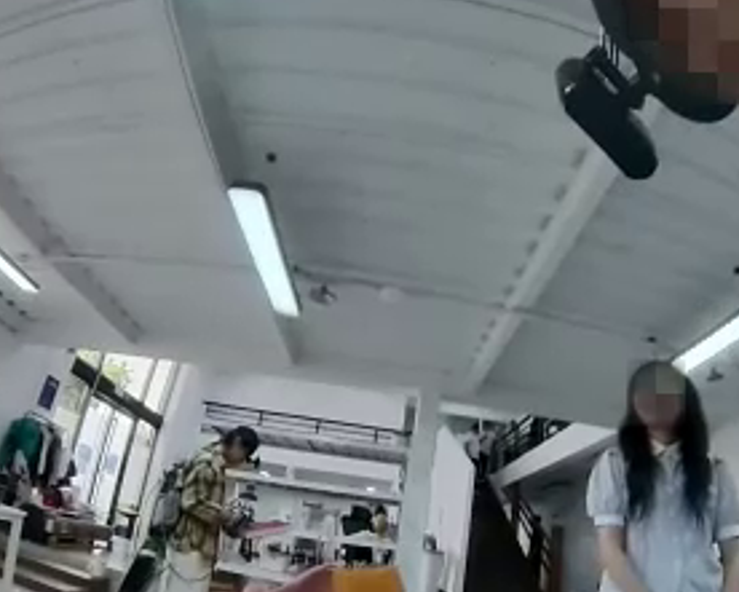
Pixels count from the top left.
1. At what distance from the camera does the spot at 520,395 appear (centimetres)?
424 cm
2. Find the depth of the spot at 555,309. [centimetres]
304 cm
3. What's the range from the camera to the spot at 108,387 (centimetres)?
581 cm
